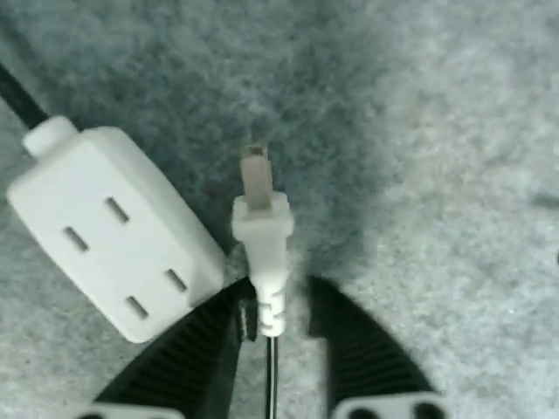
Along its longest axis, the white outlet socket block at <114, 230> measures 5.6cm.
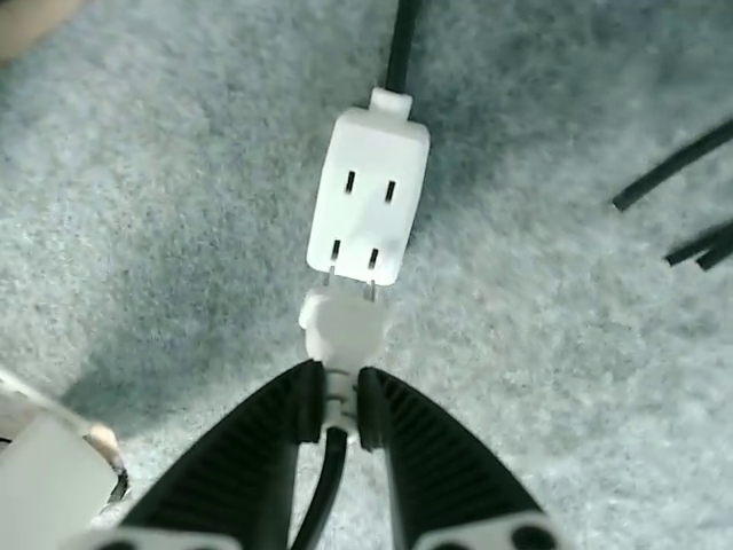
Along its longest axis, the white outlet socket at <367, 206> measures 5.5cm.
